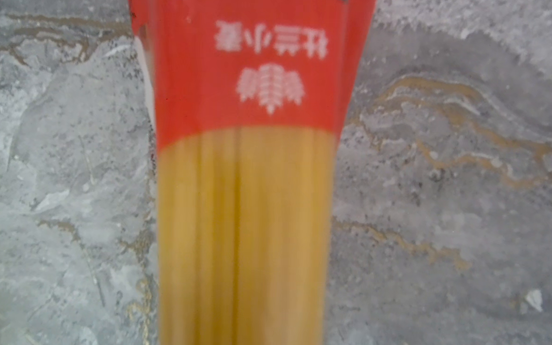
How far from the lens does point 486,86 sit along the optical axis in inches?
4.70

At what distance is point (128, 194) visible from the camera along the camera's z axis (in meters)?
0.109

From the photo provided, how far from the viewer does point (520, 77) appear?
0.394 feet

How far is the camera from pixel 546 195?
0.119 m

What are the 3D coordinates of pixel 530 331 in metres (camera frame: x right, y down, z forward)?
(0.083, 0.050, 0.117)

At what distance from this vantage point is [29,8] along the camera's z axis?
10.8 cm

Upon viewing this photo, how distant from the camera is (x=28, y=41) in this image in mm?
108

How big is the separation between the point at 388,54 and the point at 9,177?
0.477 ft

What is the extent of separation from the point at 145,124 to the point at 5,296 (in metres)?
0.082

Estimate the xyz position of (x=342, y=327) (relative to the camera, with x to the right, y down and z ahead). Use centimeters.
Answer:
(2.2, 5.1, 11.3)

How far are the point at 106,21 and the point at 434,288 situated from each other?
0.147 meters

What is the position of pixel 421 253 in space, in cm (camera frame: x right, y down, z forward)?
(4.9, 2.6, 11.6)

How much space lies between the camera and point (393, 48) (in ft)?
0.385

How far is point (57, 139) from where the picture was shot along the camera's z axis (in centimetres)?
10.8

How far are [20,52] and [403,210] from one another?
5.94 inches

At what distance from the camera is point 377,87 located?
0.117 m

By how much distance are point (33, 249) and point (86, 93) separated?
59 mm
